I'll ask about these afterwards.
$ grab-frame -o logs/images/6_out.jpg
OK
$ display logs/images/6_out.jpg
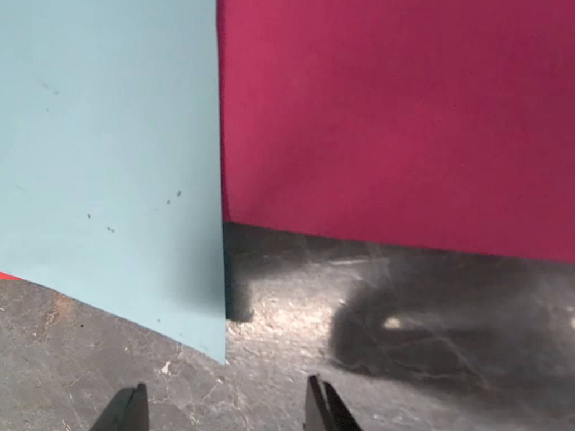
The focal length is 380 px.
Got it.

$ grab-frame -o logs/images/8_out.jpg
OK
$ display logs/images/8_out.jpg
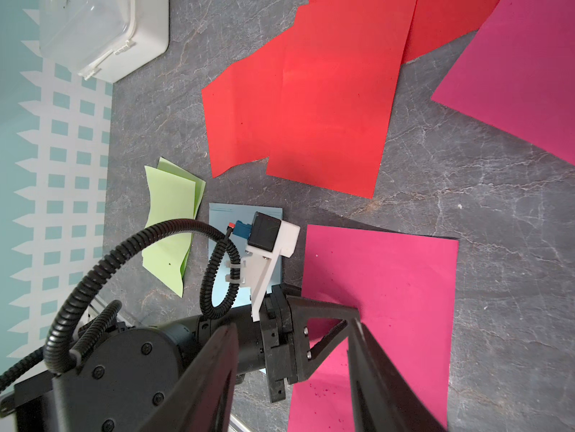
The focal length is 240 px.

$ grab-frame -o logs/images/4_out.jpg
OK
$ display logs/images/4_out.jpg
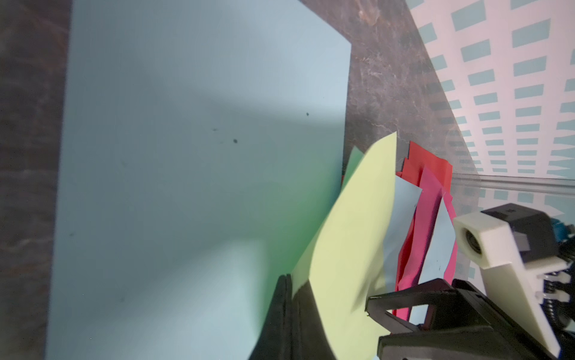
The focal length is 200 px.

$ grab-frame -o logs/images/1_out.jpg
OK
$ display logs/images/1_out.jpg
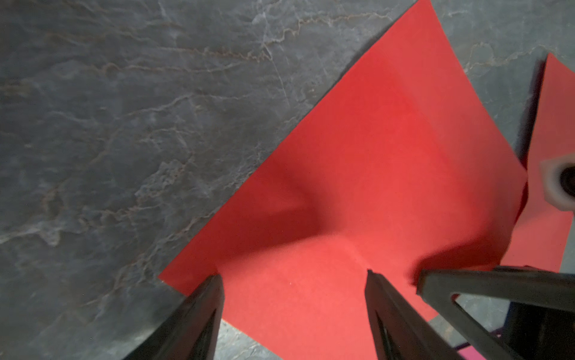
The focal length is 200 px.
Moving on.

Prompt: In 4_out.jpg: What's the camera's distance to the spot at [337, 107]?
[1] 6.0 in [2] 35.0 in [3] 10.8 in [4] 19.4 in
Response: 1

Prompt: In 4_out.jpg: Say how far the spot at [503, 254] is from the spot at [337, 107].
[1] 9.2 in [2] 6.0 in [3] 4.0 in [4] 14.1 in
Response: 2

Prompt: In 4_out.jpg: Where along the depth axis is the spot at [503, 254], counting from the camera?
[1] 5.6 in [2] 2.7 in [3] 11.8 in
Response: 1

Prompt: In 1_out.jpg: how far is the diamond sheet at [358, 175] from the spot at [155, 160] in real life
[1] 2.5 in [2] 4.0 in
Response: 2

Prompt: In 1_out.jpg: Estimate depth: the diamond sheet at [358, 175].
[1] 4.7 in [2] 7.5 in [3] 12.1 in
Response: 1

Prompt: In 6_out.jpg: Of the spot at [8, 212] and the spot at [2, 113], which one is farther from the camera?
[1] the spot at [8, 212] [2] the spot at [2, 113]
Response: 1

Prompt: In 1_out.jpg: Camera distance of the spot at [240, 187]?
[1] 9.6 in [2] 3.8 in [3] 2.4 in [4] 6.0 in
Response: 2

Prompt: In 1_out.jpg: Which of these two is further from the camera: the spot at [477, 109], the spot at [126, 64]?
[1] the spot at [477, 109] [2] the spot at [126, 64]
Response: 1

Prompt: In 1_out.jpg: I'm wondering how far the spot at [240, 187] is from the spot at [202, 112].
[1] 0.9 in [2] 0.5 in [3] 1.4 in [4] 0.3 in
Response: 3

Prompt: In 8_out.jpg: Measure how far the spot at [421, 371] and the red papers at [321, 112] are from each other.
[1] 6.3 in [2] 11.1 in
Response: 2

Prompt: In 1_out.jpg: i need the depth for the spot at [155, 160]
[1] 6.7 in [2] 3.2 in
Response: 2

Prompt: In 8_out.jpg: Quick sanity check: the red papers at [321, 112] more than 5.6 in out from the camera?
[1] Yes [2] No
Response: 1

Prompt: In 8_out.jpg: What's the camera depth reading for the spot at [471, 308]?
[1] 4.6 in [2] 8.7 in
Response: 2

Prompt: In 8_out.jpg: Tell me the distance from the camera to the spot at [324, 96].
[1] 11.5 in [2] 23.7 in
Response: 1

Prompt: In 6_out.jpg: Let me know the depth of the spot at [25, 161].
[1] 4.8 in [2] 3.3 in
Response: 1

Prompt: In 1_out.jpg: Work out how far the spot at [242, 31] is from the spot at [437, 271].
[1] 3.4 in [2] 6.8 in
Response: 2

